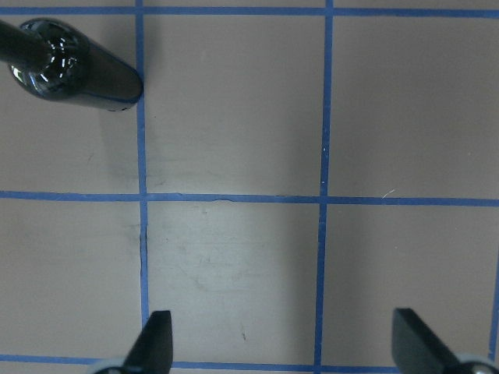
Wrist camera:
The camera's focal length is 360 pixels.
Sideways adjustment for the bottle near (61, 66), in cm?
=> Looks like 17.3 centimetres left.
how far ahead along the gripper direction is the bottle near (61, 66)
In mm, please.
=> About 158 millimetres, forward only.
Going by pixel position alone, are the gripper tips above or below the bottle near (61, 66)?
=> The gripper tips appear below the bottle near (61, 66) in the image.
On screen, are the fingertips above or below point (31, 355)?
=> The fingertips appear above point (31, 355) in the 2D image.
